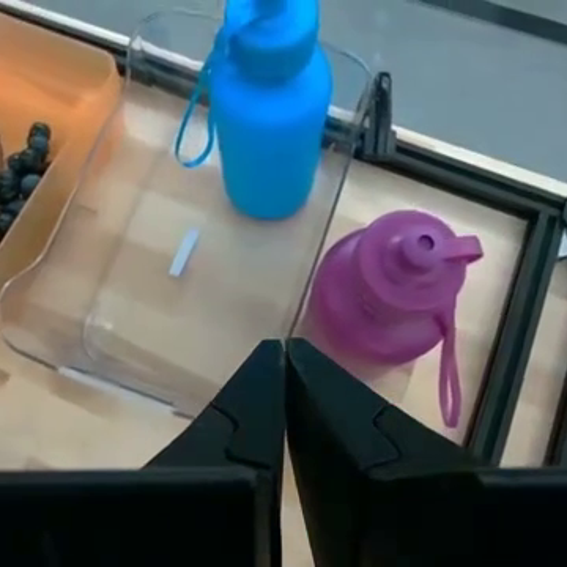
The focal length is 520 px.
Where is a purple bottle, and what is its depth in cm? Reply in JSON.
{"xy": [391, 273], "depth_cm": 20.9}
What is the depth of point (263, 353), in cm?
9.6
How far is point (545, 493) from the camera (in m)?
0.035
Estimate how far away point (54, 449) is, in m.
0.370
